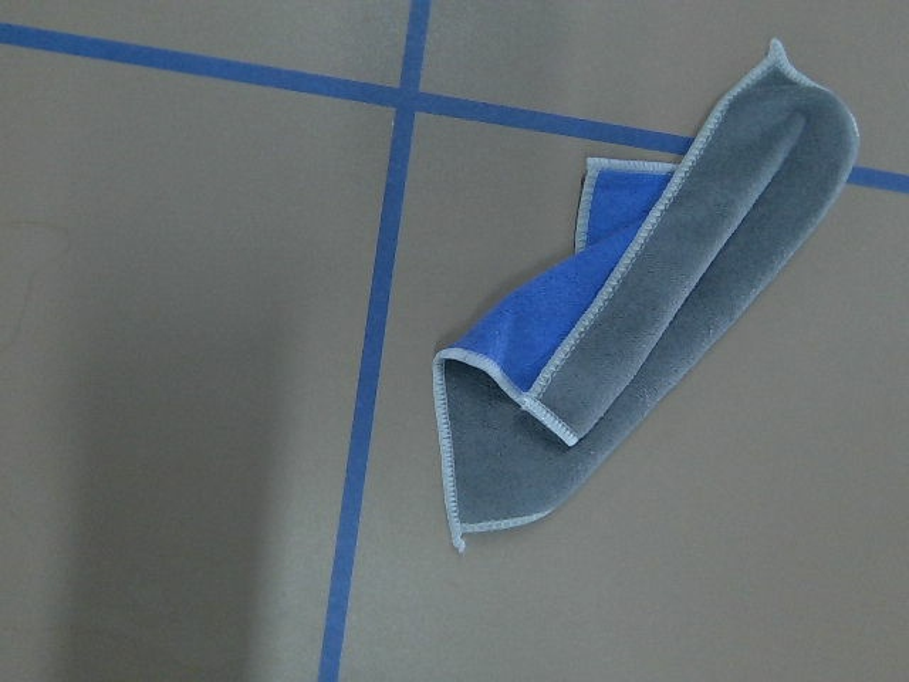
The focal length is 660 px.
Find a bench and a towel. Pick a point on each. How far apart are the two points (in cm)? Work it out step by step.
Bench: pixel (172, 428), depth ≈ 32.6 cm
Towel: pixel (668, 314), depth ≈ 32.7 cm
Gap across the image ≈ 25.3 cm
Depth gap = 32.7 - 32.6 = 0.1 cm
Distance = √(gap across the image² + depth gap²) = √(25.3² + 0.1²) = 25.3 cm
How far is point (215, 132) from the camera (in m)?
0.327
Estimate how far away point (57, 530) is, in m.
0.321
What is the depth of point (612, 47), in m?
0.348
